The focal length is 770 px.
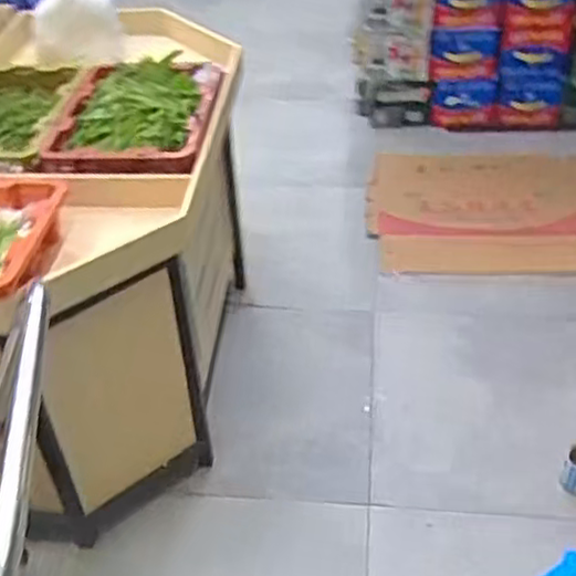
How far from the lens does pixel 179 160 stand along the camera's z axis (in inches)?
52.22

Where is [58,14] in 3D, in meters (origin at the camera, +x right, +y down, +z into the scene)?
(-0.509, -0.603, 1.714)

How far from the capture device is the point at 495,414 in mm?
1788

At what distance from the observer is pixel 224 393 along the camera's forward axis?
5.744 ft

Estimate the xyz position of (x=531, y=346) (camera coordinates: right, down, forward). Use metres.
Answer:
(0.602, 0.146, 1.923)

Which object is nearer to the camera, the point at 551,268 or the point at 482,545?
the point at 482,545

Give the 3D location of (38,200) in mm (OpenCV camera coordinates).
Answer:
(-423, -148, 1297)

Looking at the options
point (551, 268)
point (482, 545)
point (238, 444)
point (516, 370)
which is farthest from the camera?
point (551, 268)

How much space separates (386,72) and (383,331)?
101.3 cm

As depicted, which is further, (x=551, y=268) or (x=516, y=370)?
(x=551, y=268)

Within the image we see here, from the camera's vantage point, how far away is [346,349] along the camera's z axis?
6.299ft

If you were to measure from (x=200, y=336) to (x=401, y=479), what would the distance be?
53.3 cm

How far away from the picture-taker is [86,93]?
1571 millimetres

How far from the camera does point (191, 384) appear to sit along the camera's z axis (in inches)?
61.08

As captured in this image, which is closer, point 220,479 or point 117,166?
point 117,166

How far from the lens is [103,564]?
1.467 m

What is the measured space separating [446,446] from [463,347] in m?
0.304

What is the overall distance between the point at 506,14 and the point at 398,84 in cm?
38.1

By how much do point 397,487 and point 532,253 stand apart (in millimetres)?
914

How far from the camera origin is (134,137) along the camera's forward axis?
1.427 m

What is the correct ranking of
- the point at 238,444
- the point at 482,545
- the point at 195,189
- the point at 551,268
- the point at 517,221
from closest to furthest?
the point at 195,189 → the point at 482,545 → the point at 238,444 → the point at 551,268 → the point at 517,221

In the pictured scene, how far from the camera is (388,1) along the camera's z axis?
2482mm

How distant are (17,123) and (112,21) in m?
0.347
